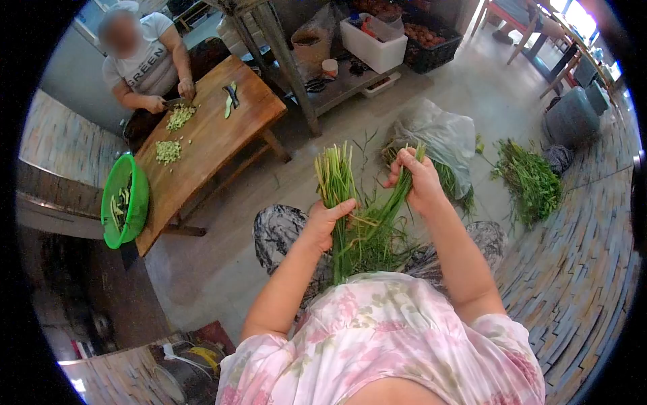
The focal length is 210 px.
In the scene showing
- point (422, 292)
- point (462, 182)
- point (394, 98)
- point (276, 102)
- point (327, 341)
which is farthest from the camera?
point (394, 98)

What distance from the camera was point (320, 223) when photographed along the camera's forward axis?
0.356 metres

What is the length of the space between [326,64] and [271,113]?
0.422 metres

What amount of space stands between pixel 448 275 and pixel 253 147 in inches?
27.19

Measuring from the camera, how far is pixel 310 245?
13.82 inches

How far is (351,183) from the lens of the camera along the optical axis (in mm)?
373

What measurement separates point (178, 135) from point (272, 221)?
63.2cm

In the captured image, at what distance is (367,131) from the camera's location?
0.922m

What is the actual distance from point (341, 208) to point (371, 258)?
524 millimetres

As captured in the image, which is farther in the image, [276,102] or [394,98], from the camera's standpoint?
[394,98]

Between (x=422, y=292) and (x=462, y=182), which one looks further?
(x=462, y=182)

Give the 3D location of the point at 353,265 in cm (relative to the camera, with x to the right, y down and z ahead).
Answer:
(8.7, 24.5, 80.2)

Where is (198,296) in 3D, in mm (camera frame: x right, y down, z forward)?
(-753, 526, 909)

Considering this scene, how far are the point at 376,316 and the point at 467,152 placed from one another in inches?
32.67

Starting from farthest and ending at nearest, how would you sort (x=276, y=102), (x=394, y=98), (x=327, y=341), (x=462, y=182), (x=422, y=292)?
(x=394, y=98) > (x=462, y=182) > (x=276, y=102) > (x=422, y=292) > (x=327, y=341)

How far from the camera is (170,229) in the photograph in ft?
2.589

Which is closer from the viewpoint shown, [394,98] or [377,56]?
[377,56]

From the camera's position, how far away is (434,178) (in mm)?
308

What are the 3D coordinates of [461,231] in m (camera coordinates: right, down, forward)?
(0.221, 0.047, 0.299)

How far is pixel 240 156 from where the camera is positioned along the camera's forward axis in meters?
0.688

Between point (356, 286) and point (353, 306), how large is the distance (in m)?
0.056

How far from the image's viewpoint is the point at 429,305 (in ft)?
0.848

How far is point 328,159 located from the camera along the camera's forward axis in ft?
1.127
